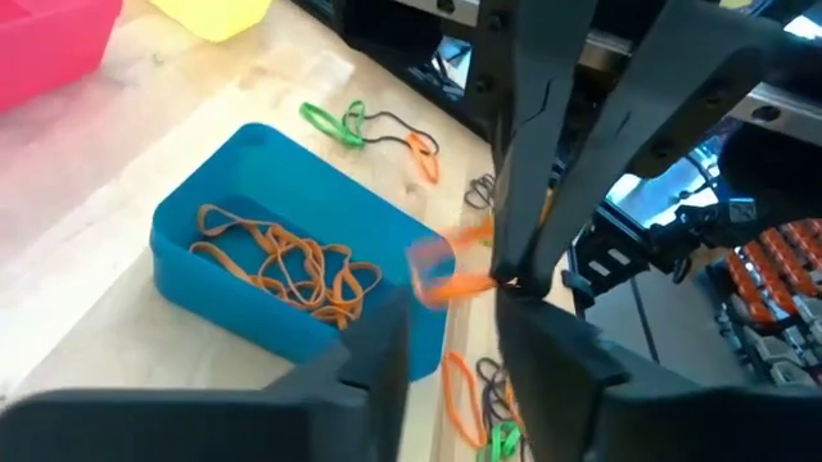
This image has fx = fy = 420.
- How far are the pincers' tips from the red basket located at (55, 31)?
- about 31.3 centimetres
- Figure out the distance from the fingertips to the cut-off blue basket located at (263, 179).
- about 25.4 centimetres
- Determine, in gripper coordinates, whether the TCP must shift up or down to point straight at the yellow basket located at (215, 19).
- up
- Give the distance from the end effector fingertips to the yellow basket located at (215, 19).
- about 42.6 centimetres
